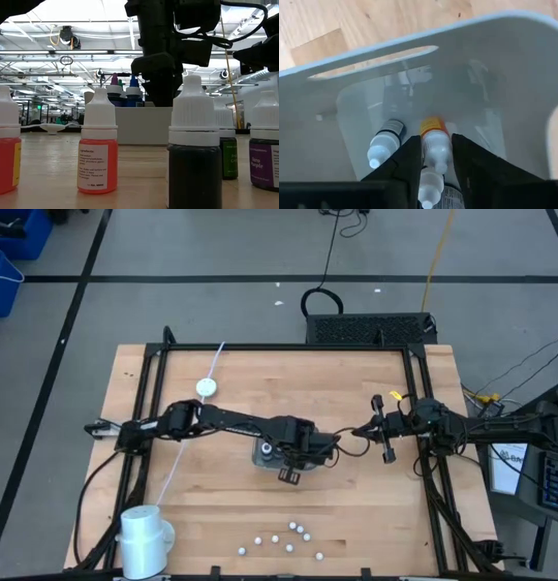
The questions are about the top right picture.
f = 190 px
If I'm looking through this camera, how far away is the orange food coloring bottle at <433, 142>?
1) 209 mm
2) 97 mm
2
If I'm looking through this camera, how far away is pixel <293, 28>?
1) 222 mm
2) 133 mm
2
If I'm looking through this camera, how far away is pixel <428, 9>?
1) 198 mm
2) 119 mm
2
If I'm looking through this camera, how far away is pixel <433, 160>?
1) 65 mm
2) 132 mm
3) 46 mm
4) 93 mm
4
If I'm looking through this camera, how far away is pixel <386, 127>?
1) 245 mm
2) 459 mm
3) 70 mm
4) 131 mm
4
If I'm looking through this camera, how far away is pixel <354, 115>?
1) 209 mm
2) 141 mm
2
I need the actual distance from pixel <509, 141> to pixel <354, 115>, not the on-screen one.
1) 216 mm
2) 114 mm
2
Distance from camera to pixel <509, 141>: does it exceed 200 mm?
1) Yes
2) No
2
